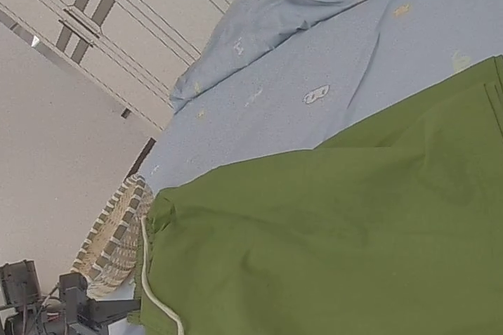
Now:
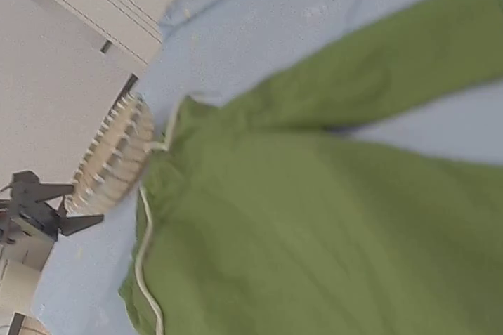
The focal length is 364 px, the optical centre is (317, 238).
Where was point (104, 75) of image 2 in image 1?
[123, 141]
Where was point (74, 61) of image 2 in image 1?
[95, 125]
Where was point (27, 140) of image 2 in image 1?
[43, 200]
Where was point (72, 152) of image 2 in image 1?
[89, 214]
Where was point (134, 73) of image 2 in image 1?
[153, 138]
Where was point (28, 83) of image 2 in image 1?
[49, 145]
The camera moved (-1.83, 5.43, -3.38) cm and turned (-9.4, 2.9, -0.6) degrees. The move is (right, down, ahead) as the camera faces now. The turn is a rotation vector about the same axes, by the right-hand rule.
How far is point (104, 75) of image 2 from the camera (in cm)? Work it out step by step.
Match in image 1: (123, 141)
Lens distortion: too large to triangulate
Depth by eye ≈ 309.6 cm
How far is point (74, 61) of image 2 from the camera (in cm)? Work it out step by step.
Match in image 1: (95, 125)
Lens distortion: too large to triangulate
Depth by eye ≈ 283.5 cm
